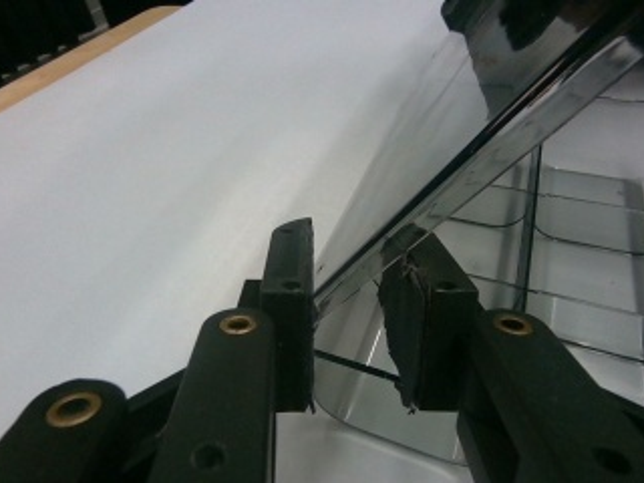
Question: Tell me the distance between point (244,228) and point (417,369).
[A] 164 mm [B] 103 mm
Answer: [A]

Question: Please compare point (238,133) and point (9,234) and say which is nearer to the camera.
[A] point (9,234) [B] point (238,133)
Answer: [A]

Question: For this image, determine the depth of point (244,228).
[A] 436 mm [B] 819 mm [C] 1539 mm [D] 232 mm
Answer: [D]

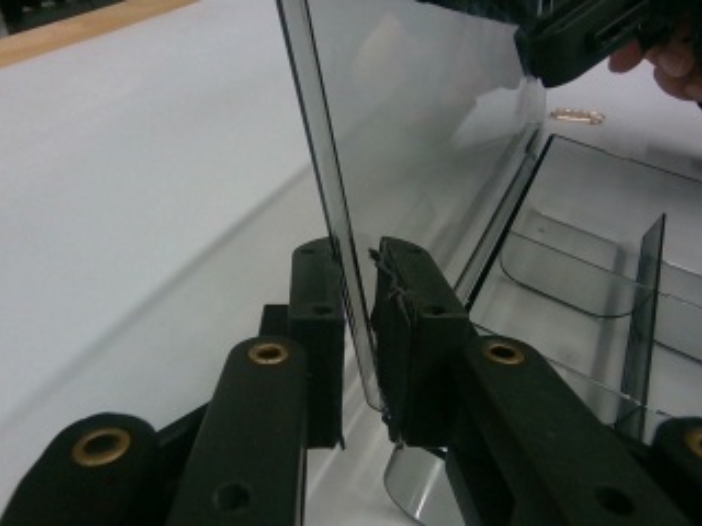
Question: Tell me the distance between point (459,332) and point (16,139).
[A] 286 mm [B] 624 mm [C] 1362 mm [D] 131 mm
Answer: [A]

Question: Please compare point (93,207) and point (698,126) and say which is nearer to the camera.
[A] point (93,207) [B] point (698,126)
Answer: [A]

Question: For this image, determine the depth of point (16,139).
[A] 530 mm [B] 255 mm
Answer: [B]

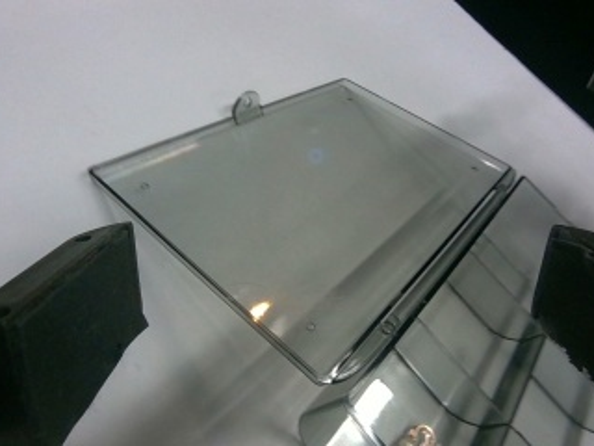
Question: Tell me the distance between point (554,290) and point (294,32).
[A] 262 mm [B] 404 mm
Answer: [A]

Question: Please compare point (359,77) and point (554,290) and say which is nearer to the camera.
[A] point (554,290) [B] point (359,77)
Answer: [A]

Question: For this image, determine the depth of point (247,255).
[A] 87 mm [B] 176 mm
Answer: [B]

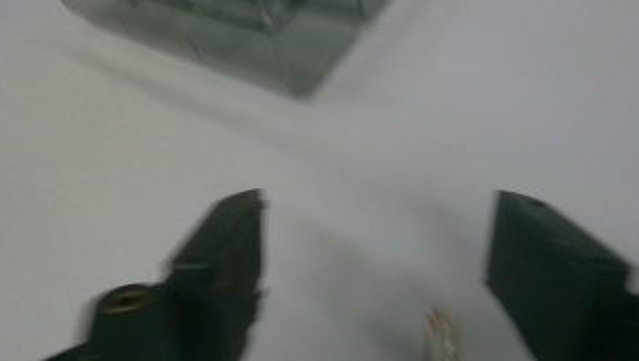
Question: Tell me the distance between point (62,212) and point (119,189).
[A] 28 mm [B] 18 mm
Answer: [A]

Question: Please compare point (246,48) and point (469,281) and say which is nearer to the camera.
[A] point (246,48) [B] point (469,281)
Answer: [B]

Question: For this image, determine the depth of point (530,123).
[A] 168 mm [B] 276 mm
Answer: [A]

